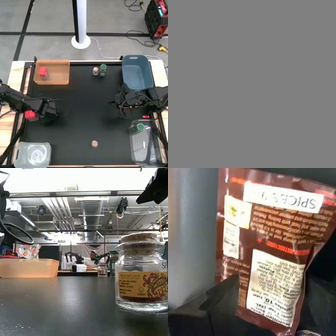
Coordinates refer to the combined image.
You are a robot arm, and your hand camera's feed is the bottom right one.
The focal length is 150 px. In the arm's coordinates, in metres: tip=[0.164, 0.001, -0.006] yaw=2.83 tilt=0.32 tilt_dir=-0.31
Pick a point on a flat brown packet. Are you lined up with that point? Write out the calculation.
Flat brown packet: pixel (278, 247)
Going straight down, the gripper lands at: (272, 279)
Error right in the picture: about 0.006 m
Error up in the picture: about 0.029 m
Picture right, in the arm's axes = (cos(yaw), sin(yaw)) = (cos(2.83), sin(2.83)) = (-0.952, 0.307)
Picture up, in the arm's axes = (-sin(yaw), cos(yaw)) = (-0.307, -0.952)
Move = error right * picture right + error up * picture up = 0.006 * (-0.952, 0.307) + 0.029 * (-0.307, -0.952) = (-0.015, -0.026) m
Goal = tip + move = (0.164, 0.001) + (-0.015, -0.026) = (0.149, -0.025) m
Distance to move = sqrt((-0.015)^2 + (-0.026)^2) = 0.030 m
Lined up (within 0.02 m)? 0.030 >= 0.02, so no
